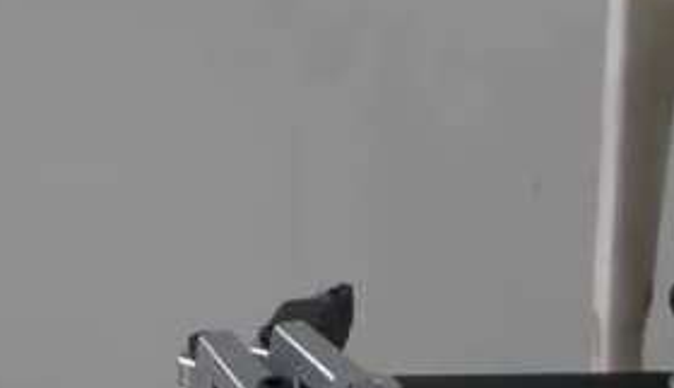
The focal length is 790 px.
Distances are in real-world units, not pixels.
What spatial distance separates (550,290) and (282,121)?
20.4 cm

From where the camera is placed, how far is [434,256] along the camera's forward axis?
1.687ft

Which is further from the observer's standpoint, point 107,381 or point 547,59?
point 107,381

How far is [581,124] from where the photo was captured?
48.1cm

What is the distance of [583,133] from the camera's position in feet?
1.58

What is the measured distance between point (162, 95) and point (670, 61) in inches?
15.83

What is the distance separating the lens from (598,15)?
46.9 cm

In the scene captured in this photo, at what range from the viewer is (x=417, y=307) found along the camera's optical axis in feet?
1.71

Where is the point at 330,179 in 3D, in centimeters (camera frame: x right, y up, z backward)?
(-0.2, 1.0, -52.2)

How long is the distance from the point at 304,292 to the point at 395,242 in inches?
2.72

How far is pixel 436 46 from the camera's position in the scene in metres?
0.49

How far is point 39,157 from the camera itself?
1.861ft

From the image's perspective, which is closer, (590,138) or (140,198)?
(590,138)

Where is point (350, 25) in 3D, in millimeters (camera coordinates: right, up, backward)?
(9, 108, -505)

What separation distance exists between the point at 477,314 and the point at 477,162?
98mm

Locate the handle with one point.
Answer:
(641,148)

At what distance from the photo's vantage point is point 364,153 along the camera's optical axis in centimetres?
51.5
